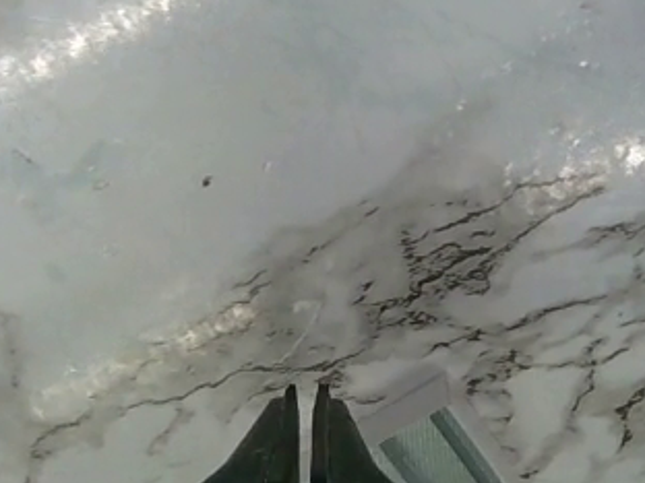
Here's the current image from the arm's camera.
Looking at the surface at (x=393, y=434) and the surface at (x=606, y=98), the camera sits closer to the surface at (x=606, y=98).
The surface at (x=536, y=248) has a depth from the camera of 15.9 centimetres.
The surface at (x=387, y=46) lies at roughly 14.9 centimetres from the camera.
The distance between the camera and the surface at (x=447, y=256) comes out to 16.1 centimetres.
The vector from the surface at (x=536, y=248) to the surface at (x=205, y=83) has a length of 7.1 centimetres.
The vector from the surface at (x=393, y=434) to the surface at (x=447, y=256) has a length of 4.2 centimetres.
The distance of the surface at (x=606, y=98) from the surface at (x=387, y=46) is about 4.1 centimetres.
Along the camera's viewing axis, the surface at (x=457, y=87) is 15.1 centimetres out.
